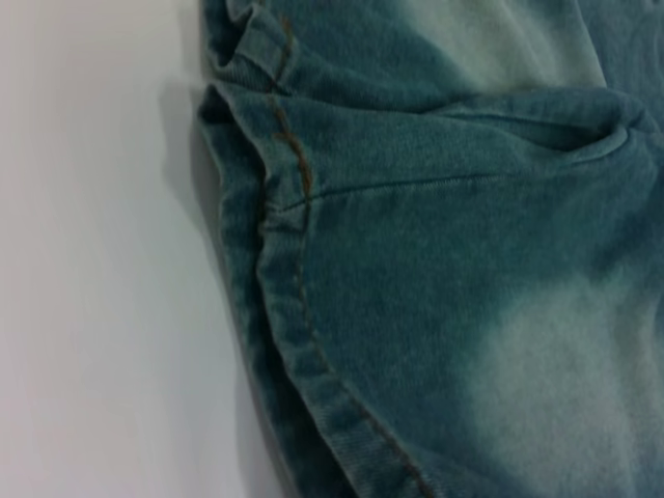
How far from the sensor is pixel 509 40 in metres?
0.305

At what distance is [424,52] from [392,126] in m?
0.068

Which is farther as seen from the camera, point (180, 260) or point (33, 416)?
point (180, 260)

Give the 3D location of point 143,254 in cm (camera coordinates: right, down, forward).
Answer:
(-4.9, 0.1, 17.0)

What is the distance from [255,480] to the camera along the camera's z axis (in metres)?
0.175

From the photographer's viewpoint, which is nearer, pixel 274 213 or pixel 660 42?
pixel 274 213

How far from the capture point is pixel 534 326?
273 millimetres

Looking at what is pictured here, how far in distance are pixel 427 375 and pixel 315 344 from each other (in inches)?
2.00

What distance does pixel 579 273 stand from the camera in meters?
0.300

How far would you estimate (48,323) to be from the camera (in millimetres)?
150

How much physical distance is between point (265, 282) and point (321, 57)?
87mm

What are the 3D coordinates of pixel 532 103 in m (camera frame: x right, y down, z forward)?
(0.093, -0.067, 0.285)

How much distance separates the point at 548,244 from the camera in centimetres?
29.0

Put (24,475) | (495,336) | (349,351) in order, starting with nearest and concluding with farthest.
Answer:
1. (24,475)
2. (349,351)
3. (495,336)

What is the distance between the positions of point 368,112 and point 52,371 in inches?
4.94

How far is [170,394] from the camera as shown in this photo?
0.542 ft

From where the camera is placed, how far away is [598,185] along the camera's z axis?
29.0cm

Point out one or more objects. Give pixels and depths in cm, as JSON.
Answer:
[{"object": "stitched hem", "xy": [280, 310], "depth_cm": 19.1}]
